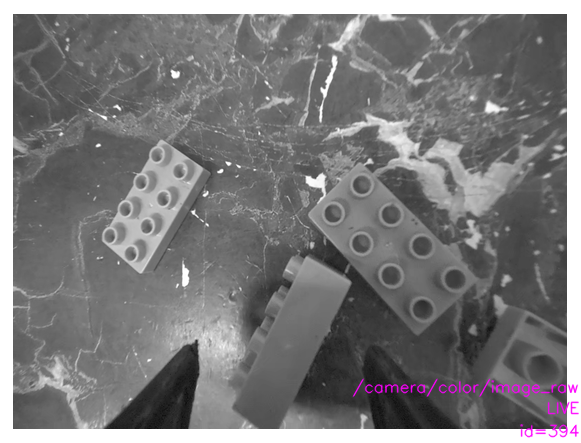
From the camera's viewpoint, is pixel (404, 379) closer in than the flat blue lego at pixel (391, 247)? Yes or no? yes
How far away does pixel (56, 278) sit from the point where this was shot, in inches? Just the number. 5.5
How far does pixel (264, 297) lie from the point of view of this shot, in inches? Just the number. 4.8
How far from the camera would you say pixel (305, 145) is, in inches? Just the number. 5.0
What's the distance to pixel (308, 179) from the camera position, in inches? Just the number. 4.9
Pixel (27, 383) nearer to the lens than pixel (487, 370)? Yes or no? no
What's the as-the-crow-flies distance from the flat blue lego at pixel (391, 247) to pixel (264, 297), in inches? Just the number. 2.6
